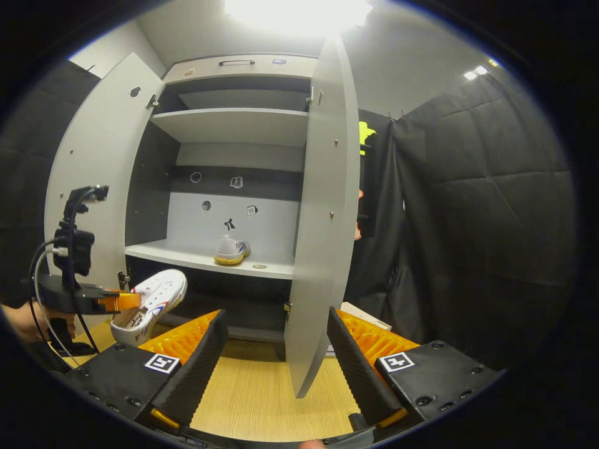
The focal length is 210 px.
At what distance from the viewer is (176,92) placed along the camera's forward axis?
1.405 ft

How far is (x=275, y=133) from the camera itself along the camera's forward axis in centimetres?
56.7

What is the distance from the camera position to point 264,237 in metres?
0.696

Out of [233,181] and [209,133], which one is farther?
[233,181]

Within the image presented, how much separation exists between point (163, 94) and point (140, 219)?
0.455 metres

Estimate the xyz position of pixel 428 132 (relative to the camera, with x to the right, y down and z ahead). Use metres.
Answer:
(0.703, -0.548, 0.783)

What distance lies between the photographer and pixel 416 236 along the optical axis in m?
0.932

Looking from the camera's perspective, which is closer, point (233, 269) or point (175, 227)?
point (233, 269)

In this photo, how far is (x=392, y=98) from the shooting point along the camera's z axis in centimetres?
109.9

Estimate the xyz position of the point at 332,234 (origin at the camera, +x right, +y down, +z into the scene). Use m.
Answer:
(0.038, 0.013, 0.226)

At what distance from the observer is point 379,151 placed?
3.596ft

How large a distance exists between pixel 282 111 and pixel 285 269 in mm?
454

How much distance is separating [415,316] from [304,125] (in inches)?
43.21

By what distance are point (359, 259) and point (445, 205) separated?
575mm

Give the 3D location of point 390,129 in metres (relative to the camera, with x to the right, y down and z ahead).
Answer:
(0.641, -0.729, 1.114)

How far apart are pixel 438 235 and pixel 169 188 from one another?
3.785 ft

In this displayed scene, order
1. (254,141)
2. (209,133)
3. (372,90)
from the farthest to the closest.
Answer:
(372,90), (254,141), (209,133)

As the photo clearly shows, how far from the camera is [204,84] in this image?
0.421 meters

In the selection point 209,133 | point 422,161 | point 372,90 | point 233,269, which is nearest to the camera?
point 233,269

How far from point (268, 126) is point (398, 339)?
0.599 metres

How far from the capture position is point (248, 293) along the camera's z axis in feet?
2.213

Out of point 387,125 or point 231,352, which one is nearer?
point 231,352

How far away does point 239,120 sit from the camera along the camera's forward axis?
0.467m
